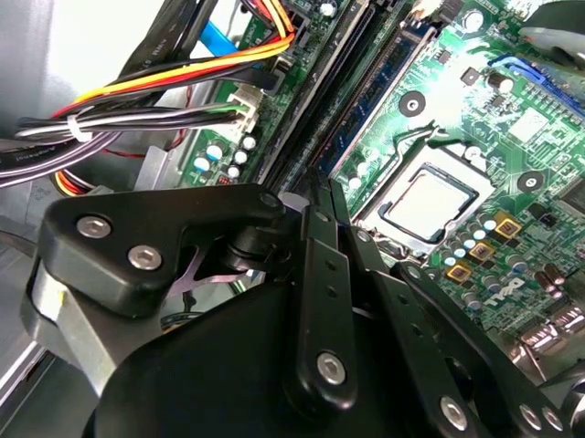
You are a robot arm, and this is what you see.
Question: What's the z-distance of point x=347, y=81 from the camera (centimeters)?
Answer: 15.9

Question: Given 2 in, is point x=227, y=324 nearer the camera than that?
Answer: no

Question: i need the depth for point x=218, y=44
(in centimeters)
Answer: 12.2

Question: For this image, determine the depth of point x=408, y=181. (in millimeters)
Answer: 180

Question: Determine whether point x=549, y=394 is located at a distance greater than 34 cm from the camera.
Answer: no

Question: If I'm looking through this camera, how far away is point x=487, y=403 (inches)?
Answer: 3.4

